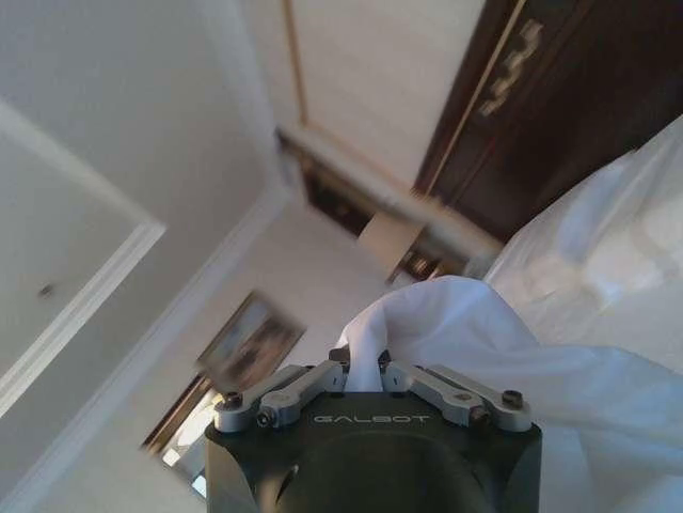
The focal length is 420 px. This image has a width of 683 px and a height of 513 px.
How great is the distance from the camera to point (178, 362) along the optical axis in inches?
145.79

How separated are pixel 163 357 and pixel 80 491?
119.1 cm

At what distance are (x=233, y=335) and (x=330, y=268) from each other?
1123mm

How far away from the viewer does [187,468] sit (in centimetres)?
341.1

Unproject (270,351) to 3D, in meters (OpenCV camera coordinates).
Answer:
(-0.592, 0.825, 3.777)

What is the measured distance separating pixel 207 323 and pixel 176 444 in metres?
1.04

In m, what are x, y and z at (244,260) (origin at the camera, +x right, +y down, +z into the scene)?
(-0.888, 0.005, 4.074)

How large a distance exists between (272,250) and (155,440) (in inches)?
76.50

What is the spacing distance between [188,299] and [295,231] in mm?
1205

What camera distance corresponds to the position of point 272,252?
4124mm

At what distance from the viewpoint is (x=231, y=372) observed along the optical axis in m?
3.71

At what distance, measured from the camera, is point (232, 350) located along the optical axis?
3751mm

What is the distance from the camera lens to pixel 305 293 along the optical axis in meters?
4.04

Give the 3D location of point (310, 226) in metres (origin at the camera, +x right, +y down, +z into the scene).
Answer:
(-0.263, -0.339, 4.218)

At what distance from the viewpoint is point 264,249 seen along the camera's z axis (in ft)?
13.56

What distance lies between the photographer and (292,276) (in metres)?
4.08

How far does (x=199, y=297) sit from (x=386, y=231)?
6.277ft

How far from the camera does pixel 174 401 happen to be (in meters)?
3.58
